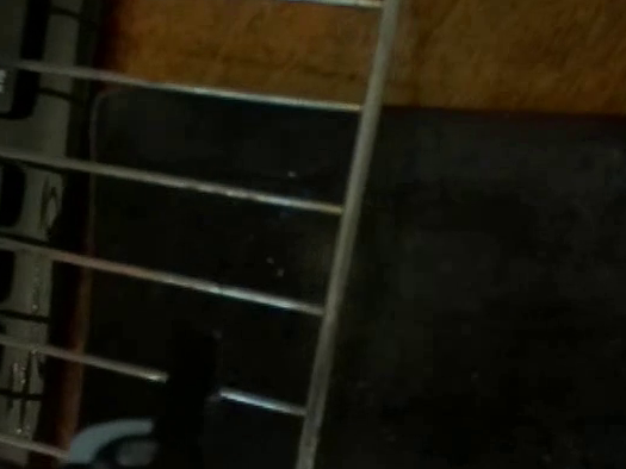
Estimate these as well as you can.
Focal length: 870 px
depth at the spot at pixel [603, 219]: 18.7 cm
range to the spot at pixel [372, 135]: 19.8 cm
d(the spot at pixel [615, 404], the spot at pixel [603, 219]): 3.9 cm
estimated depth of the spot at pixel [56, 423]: 21.2 cm
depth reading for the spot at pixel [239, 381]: 20.2 cm
